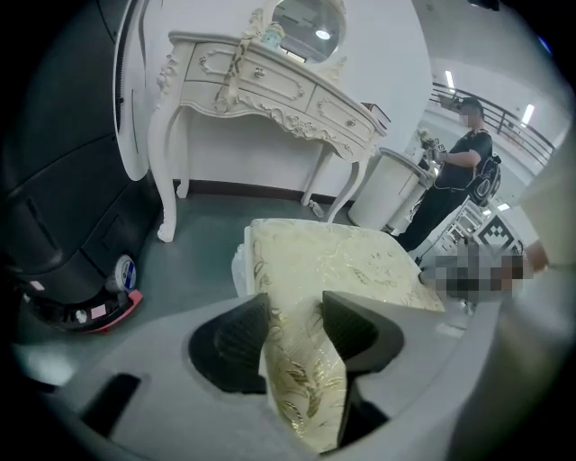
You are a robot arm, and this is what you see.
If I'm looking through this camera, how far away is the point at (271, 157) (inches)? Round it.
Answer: Approximately 33 inches
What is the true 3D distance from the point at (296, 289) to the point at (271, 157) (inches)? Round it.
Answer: Approximately 36 inches
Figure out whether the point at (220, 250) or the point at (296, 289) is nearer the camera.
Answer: The point at (296, 289)
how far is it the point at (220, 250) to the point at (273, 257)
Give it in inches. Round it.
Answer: Approximately 21 inches
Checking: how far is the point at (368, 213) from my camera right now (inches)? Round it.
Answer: Approximately 46 inches
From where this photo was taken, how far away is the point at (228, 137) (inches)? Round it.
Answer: Approximately 26 inches
